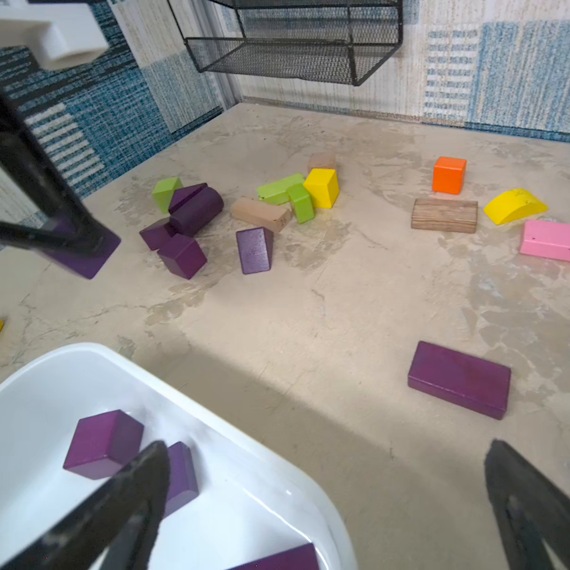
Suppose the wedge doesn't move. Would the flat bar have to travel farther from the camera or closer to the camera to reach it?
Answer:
farther
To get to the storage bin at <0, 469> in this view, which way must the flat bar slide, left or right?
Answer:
left
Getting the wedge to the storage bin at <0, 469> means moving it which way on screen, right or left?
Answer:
left
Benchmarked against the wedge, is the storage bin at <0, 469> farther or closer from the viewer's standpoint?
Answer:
closer
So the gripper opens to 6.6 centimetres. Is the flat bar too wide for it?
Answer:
no
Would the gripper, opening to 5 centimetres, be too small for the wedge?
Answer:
no
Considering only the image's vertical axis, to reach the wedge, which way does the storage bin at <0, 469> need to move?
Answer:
up
